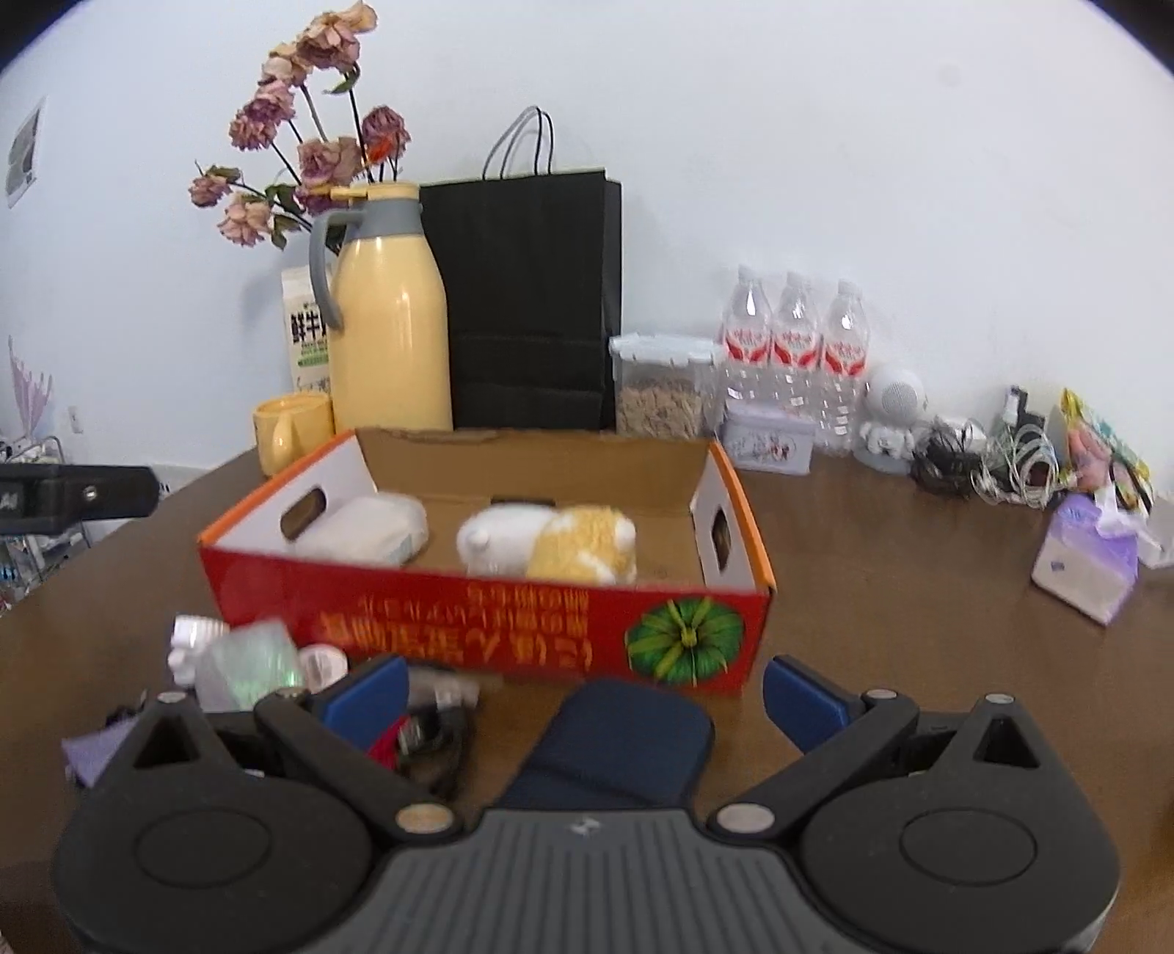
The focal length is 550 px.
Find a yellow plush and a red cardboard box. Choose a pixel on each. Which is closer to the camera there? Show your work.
Yellow plush: pixel (585, 544), depth ≈ 31.8 cm
Red cardboard box: pixel (687, 627), depth ≈ 26.1 cm
Depths: 26.1 < 31.8
Closer: red cardboard box
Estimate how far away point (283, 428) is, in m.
0.496
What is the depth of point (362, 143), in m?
0.472
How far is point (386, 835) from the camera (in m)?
0.053
